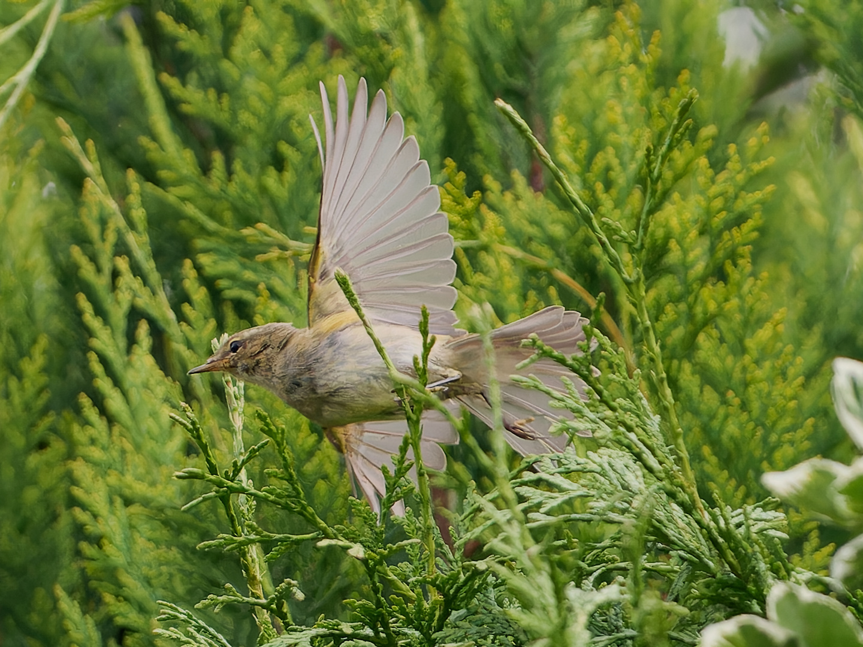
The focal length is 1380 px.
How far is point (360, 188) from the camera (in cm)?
41.7
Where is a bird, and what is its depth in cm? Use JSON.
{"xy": [392, 299], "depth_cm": 43.3}
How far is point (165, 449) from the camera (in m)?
0.546
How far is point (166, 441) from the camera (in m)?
0.553
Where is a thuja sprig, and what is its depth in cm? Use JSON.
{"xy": [636, 269], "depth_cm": 33.7}
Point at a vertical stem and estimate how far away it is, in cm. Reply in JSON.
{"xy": [410, 420], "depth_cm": 32.9}
